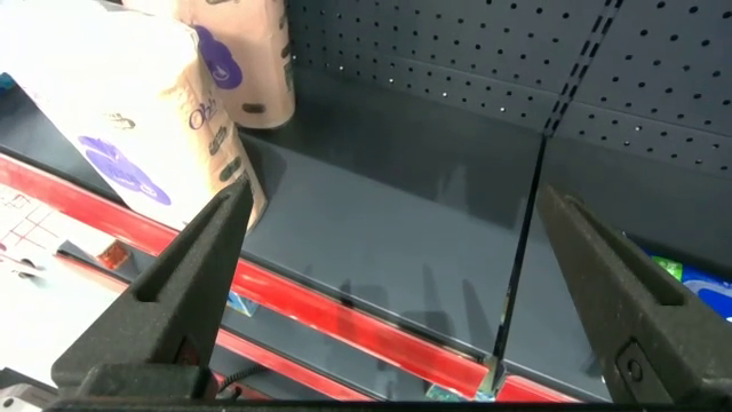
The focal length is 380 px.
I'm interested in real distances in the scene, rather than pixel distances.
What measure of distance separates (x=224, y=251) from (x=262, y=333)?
2.211 feet

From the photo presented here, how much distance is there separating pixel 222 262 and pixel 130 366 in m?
0.040

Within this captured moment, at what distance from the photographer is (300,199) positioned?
0.400 meters

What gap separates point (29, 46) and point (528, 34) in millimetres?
422

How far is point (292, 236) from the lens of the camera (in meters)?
0.375

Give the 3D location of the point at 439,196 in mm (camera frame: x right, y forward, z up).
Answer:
(81, 403, 10)

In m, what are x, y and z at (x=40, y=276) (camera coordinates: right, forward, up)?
(-1.103, 1.259, -0.241)

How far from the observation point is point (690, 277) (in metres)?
0.302

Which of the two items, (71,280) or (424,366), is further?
(71,280)

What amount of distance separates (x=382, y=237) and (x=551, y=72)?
0.854ft

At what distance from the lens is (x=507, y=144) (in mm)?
446

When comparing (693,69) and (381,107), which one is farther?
(381,107)

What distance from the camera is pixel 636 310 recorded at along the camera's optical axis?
3.04 inches

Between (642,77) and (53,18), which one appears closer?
(53,18)

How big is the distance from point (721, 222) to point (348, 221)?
38.3 cm

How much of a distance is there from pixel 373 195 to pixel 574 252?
1.000 feet

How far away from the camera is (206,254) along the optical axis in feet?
0.293

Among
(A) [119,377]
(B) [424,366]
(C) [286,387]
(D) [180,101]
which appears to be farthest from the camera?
(C) [286,387]

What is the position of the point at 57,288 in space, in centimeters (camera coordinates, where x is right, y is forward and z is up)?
(-103.8, 125.1, -28.2)

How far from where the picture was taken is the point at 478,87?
45.0 cm

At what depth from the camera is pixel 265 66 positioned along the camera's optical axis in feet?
1.326

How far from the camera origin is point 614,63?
37.9cm

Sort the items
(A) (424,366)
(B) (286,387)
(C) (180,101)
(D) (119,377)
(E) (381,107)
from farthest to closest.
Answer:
(B) (286,387) > (E) (381,107) > (A) (424,366) > (C) (180,101) > (D) (119,377)
